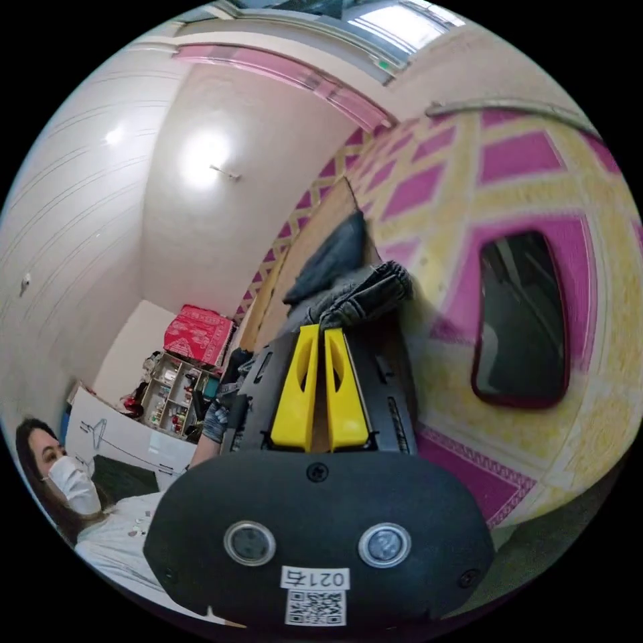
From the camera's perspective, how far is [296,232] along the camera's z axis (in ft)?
6.439

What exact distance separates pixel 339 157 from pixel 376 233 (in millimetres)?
1579

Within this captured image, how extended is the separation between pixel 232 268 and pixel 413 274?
2.659 metres

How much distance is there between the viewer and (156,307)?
2.930 meters

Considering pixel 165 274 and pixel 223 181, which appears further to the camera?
pixel 165 274

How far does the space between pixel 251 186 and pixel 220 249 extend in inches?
38.00

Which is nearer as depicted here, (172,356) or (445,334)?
(445,334)

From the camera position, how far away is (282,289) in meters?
1.183

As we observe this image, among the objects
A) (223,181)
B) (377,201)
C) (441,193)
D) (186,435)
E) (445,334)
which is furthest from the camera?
(186,435)

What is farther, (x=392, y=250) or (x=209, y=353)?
(x=209, y=353)

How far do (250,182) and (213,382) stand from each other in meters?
3.054

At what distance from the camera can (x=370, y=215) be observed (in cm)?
54.9

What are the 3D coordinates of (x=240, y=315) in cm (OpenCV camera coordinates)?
(-146.7, -19.0, 312.8)

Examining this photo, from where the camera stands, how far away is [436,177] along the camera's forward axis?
1.060ft

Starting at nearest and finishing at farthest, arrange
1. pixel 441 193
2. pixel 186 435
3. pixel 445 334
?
1. pixel 445 334
2. pixel 441 193
3. pixel 186 435

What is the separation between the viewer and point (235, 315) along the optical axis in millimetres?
3142

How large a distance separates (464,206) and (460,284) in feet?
0.544

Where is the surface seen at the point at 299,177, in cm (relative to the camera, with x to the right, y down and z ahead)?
(-24.3, -146.0, 150.8)

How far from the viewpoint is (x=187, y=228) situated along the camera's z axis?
1.898m

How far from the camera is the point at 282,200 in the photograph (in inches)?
67.10

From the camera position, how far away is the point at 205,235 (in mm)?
2007

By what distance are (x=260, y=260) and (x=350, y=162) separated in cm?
157.2

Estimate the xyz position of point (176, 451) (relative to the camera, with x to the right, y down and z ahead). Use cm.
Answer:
(-201.1, 168.5, 176.4)
